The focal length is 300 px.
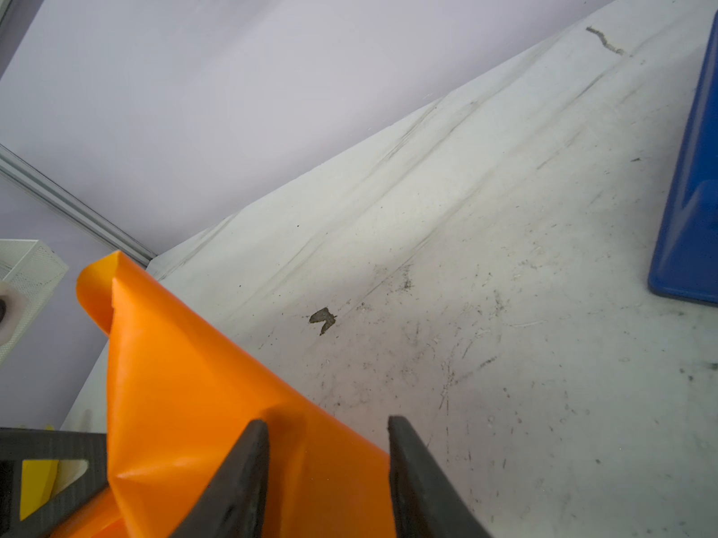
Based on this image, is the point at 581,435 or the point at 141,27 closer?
the point at 581,435

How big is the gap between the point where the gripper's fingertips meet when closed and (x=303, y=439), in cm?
1.0

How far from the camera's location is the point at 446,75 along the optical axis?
405mm

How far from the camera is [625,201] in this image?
0.224m

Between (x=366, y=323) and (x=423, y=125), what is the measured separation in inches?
10.16

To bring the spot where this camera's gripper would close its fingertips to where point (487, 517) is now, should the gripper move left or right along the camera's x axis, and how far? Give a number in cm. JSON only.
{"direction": "right", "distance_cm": 7.7}

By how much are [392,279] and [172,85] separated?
0.422 metres

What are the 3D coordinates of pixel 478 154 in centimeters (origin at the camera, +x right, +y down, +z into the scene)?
(11.7, -10.8, 31.6)

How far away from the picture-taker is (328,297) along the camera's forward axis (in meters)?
0.312

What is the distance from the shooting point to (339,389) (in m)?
0.249

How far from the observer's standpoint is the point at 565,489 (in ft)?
0.534

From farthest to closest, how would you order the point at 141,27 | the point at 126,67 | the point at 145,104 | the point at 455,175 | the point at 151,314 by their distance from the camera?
1. the point at 145,104
2. the point at 126,67
3. the point at 141,27
4. the point at 455,175
5. the point at 151,314

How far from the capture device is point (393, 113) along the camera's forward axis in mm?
440

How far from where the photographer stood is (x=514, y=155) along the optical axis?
293 mm

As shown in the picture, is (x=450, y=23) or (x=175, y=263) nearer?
(x=450, y=23)

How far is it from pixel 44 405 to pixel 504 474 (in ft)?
2.273

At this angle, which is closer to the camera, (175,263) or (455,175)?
(455,175)

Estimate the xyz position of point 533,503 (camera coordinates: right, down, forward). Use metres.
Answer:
(0.085, 0.109, 0.165)

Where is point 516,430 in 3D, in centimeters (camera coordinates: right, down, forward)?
(8.7, 8.5, 18.4)

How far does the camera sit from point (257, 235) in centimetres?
45.8

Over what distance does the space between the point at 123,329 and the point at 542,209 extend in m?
0.276

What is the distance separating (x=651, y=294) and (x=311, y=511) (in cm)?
20.9

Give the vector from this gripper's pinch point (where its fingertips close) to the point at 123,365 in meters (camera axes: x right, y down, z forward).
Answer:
(-0.069, -0.017, 0.002)

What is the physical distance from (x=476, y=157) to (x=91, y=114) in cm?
58.1

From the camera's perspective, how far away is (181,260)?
56.4 cm

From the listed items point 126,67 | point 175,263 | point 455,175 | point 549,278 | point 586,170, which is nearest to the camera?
point 549,278

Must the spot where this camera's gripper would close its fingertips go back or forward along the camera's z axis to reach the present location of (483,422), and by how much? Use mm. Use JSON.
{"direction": "forward", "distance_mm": 98}
